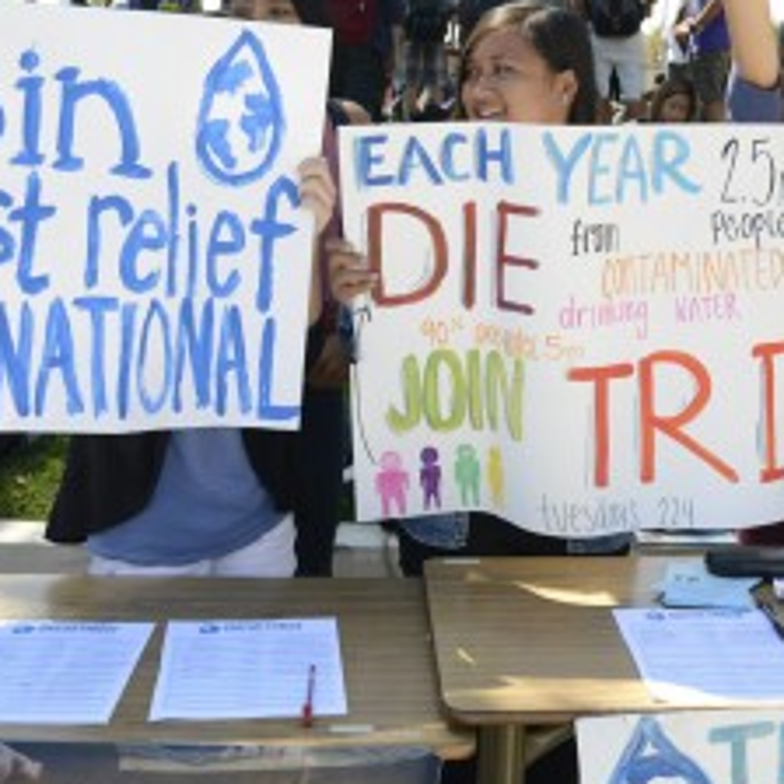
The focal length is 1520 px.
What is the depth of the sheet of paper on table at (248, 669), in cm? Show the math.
Endpoints: (157, 672), (344, 668)
True size ≈ 28.3 cm
Apparent size = √((344 − 157)² + (672 − 668)²) = 187 px
Depth = focal length × true size / apparent size = 1520 × 28.3 / 187 = 230.0 cm
